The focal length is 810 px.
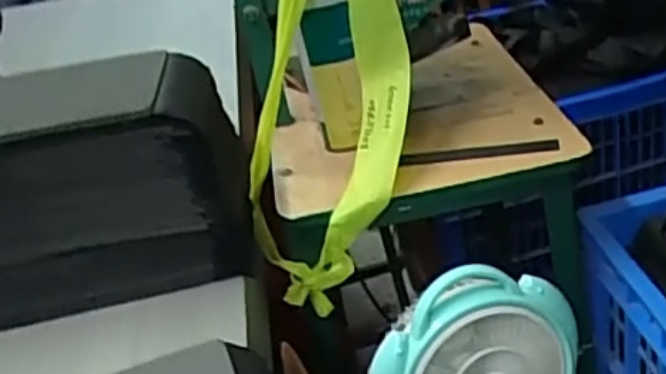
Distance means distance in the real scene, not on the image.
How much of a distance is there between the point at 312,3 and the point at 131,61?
7.39 inches

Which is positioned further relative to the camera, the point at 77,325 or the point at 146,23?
the point at 146,23

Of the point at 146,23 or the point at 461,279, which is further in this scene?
the point at 146,23

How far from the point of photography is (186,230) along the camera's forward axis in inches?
28.83

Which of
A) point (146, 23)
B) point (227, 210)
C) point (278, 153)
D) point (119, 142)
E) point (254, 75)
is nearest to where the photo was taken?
point (119, 142)

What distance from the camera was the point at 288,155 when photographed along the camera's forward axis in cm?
93.9

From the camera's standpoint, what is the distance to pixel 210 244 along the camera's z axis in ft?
2.443

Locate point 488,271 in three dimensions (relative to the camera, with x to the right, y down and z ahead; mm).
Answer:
(158, 86, 813)

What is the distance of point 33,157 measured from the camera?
70.5 centimetres

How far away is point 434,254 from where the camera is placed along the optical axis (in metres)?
1.563

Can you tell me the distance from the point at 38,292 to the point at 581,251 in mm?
639

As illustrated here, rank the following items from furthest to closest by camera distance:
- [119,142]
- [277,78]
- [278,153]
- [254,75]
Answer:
[254,75]
[278,153]
[277,78]
[119,142]

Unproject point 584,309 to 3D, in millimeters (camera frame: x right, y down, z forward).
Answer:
(345, 168, 1077)

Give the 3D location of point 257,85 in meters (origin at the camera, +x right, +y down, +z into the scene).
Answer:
(-0.093, -0.127, 1.060)

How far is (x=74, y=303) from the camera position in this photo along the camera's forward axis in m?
0.755

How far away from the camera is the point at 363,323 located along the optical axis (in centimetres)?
162.7

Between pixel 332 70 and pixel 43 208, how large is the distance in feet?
1.072

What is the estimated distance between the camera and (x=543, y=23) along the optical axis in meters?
1.818

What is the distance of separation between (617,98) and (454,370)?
0.893m

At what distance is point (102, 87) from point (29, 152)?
11.0 centimetres

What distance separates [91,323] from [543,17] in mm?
1365

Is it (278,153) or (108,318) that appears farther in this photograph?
(278,153)

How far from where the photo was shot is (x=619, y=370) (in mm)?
993
